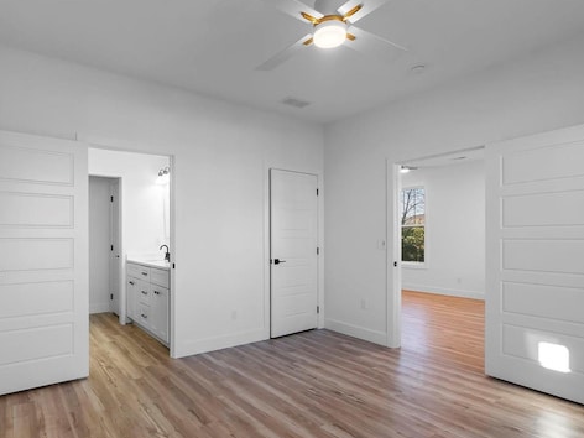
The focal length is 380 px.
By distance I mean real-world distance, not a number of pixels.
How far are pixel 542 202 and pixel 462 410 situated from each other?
1.81m

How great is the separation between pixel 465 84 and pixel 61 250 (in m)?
4.18

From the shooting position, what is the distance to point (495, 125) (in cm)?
378

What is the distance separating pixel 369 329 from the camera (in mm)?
4728

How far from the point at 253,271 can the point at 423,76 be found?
9.17ft

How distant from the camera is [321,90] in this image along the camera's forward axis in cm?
424

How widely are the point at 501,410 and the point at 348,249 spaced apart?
2508mm

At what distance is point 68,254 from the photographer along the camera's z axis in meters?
3.16

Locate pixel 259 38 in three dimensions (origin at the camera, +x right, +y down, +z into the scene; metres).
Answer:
(-0.28, -1.45, 3.09)

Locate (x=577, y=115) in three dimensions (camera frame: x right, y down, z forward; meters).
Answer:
(2.28, -0.83, 3.32)

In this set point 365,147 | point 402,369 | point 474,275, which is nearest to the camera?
point 402,369

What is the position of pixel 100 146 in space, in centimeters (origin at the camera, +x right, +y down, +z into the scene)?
(-183, -69, 346)

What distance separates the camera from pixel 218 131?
4.35 meters

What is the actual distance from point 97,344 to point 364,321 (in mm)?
3272

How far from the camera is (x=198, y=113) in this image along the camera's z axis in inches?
165

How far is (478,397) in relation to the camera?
313 cm

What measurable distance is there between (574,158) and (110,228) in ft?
19.3

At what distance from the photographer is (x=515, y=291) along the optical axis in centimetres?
351

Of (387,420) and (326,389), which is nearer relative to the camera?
(387,420)

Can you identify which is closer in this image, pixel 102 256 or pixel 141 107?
pixel 141 107

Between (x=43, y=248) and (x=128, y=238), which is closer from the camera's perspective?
(x=43, y=248)

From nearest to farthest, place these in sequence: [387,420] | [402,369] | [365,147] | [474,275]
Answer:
[387,420] → [402,369] → [365,147] → [474,275]

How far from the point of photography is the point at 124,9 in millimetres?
2634
